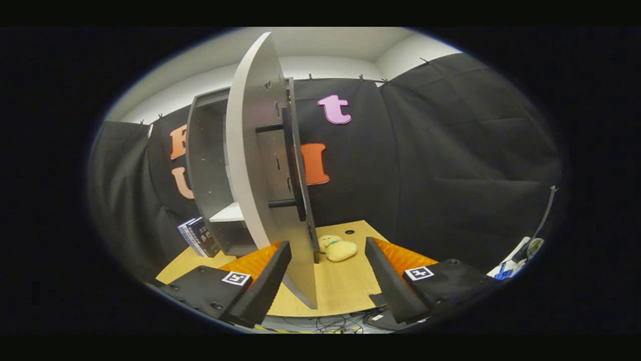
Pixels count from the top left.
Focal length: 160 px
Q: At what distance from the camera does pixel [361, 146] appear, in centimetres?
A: Roughly 106.0cm
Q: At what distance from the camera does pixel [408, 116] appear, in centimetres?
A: Roughly 92.4cm
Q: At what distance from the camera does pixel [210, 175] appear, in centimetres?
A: Roughly 57.7cm
